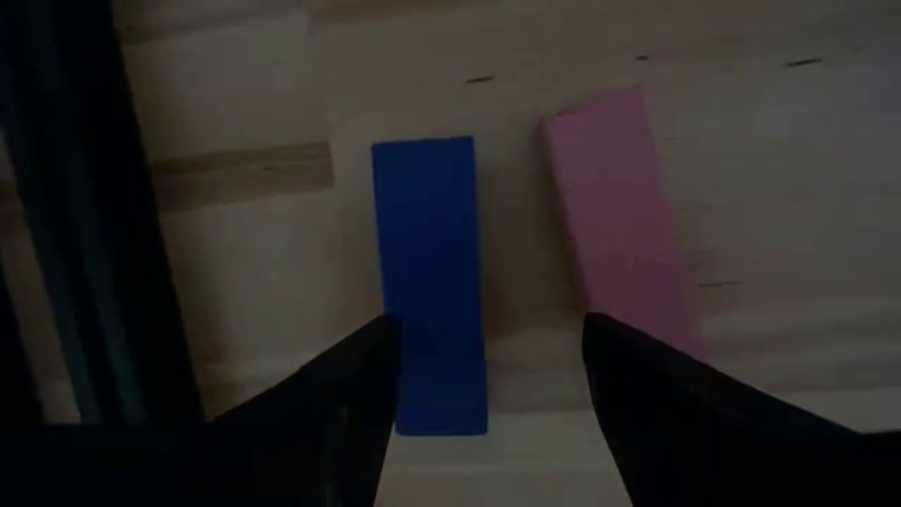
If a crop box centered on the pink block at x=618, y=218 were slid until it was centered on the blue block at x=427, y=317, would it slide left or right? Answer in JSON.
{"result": "left"}
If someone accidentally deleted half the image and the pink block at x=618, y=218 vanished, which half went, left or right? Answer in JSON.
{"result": "right"}
